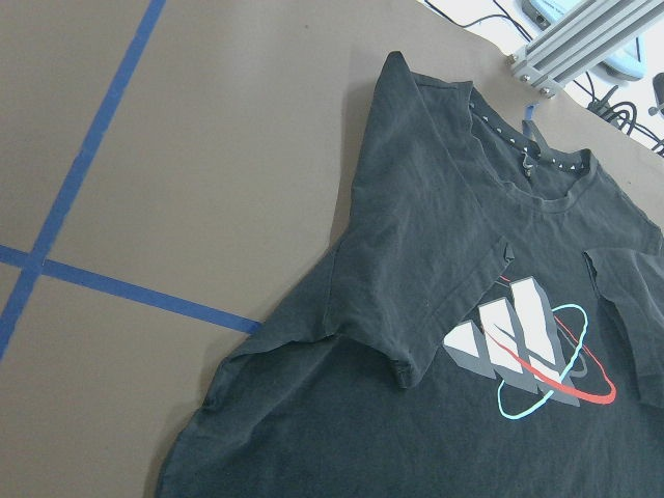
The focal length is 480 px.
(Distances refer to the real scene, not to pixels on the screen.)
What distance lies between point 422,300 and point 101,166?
265 mm

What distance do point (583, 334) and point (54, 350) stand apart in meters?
0.473

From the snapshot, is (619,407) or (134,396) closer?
(134,396)

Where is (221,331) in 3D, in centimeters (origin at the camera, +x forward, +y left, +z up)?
(33.1, 7.6, -5.5)

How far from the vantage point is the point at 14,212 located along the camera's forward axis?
0.962 ft

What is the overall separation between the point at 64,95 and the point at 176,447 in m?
0.244

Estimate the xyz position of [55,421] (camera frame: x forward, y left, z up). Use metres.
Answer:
(0.272, 0.157, -0.096)

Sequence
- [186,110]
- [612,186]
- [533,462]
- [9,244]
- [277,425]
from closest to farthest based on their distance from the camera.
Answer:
[9,244] → [277,425] → [186,110] → [533,462] → [612,186]

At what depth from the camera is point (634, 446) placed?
1.577 ft

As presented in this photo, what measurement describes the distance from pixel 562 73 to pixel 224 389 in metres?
0.507

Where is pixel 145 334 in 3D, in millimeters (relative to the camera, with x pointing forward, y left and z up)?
(308, 119, -53)

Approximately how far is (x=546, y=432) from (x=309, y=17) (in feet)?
1.444

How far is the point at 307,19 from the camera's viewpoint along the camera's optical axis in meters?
0.452

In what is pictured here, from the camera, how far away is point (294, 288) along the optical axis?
0.364 meters

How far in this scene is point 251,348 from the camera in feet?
1.070

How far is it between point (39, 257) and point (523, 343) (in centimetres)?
40.0

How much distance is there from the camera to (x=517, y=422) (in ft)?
1.389

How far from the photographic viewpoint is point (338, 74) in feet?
1.480

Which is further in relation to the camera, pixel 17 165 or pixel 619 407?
pixel 619 407

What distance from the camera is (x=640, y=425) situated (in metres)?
0.491

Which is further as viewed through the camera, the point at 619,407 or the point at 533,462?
the point at 619,407

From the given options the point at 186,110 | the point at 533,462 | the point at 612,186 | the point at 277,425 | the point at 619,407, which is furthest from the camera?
the point at 612,186

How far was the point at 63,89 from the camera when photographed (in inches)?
12.93
